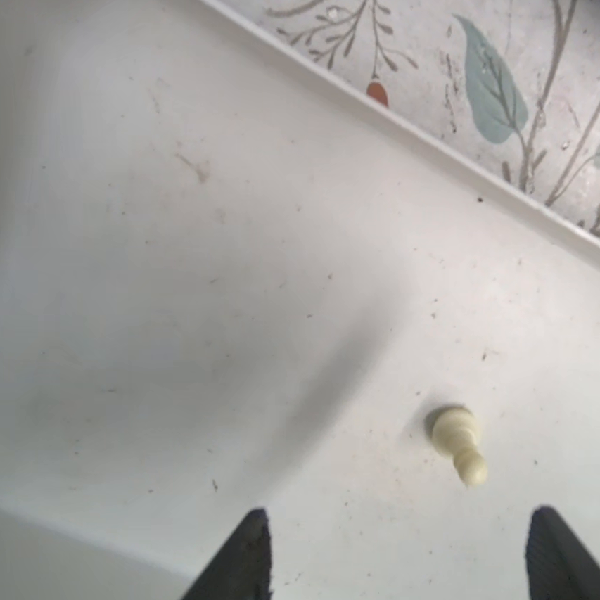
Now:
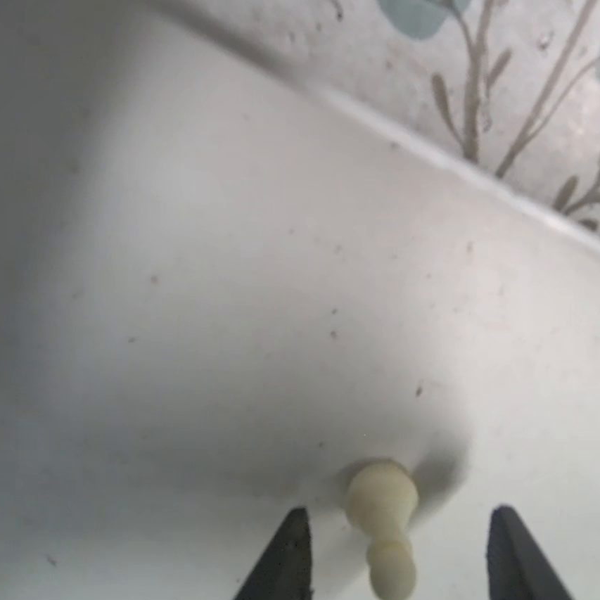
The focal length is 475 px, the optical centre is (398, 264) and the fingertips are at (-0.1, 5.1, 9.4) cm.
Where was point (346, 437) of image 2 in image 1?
[435, 388]
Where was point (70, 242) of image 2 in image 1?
[286, 252]
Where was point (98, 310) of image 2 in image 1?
[293, 295]
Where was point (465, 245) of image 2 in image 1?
[517, 260]
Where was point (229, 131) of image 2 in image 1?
[390, 188]
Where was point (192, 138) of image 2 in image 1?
[369, 191]
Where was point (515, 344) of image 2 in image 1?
[546, 326]
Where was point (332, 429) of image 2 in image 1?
[426, 382]
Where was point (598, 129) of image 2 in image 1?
[595, 194]
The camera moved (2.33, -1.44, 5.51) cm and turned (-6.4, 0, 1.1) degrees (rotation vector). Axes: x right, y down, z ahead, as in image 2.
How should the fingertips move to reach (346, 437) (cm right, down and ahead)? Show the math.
In image 1: (435, 388)
Lens distortion: small
Without the rotation = (435, 388) rotated by (6.4, 0, -1.1) degrees = (436, 332)
Disparity in y = 332 - 437 = -105 px
Pixels from centre = 332 - 264 = 68 px
Depth = (focal length × move down - pixels from centre × move ahead) / disparity = (475 × (-1.44) - 68 × 5.51) / (-105) = (-684 - 374.68) / (-105) = -1058.68 / (-105) = 10.1 cm
Right of the camera ≈ -1.1 cm
Down from the camera ≈ 3.4 cm
Offset = (right, down, depth) - fingertips = (-1.1, 3.4, 10.1) - (-0.1, 5.1, 9.4) = (-1.0, -1.7, 0.7) cm
Between the fingers? maybe
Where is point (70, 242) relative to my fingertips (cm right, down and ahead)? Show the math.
In image 1: (286, 252)
Lens distortion: small
Without the rotation = (286, 252) rotated by (6.4, 0, -1.1) degrees = (284, 201)
Disparity in x = 284 - 70 = 214 px
Pixels from centre = 284 - 398 = -114 px
Depth = (focal length × move right - pixels from centre × move ahead) / disparity = (475 × 2.33 - (-114) × 5.51) / 214 = (1106.75 - (-628.14)) / 214 = 1734.89 / 214 = 8.1 cm
Right of the camera = (x - centre x) × depth / focal length = (70 - 398) × 8.1 / 475 = -5.6 cm
Down from the camera = (y - centre y) × depth / focal length = (242 - 264) × 8.1 / 475 = -0.4 cm
Offset = (right, down, depth) - fingertips = (-5.6, -0.4, 8.1) - (-0.1, 5.1, 9.4) = (-5.5, -5.5, -1.3) cm
Between the fingers? no
